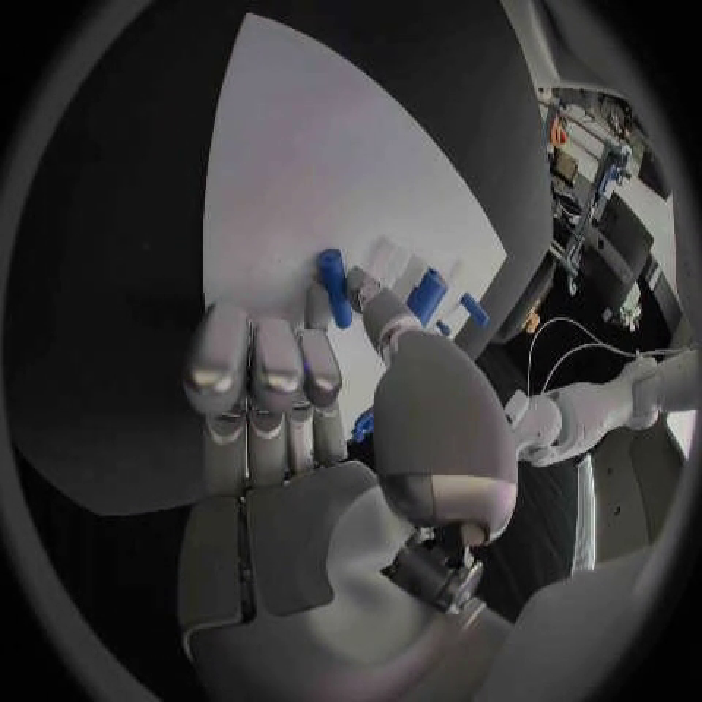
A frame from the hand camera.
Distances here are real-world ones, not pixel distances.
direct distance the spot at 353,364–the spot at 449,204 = 153 millimeters
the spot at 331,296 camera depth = 126 millimeters
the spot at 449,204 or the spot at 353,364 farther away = the spot at 353,364
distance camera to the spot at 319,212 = 97 millimeters
